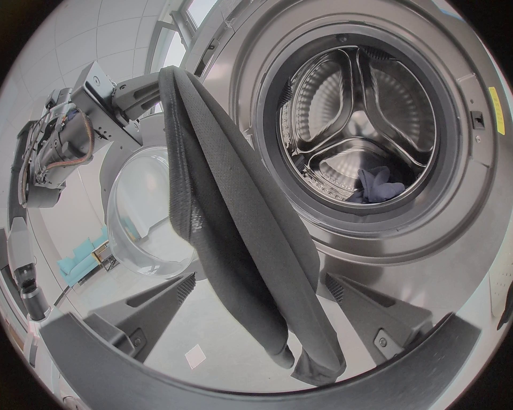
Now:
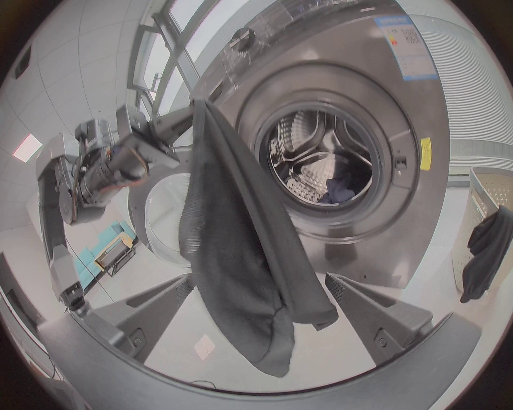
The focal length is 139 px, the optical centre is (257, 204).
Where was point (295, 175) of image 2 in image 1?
[312, 172]
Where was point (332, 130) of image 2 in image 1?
[360, 111]
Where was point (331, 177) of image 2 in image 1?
[358, 174]
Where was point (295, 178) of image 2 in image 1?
[311, 177]
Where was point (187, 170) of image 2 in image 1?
[163, 141]
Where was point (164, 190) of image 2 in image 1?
[130, 166]
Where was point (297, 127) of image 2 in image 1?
[316, 110]
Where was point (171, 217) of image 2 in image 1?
[137, 205]
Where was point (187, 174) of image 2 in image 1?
[162, 147]
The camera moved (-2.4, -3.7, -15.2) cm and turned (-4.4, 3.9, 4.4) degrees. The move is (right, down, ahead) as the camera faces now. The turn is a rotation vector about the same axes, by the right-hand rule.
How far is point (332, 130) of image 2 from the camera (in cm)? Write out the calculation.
Match in image 1: (360, 111)
Lens distortion: too large to triangulate
Estimated depth: about 43.6 cm
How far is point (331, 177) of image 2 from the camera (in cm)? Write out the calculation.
Match in image 1: (358, 174)
Lens distortion: too large to triangulate
Estimated depth: about 55.7 cm
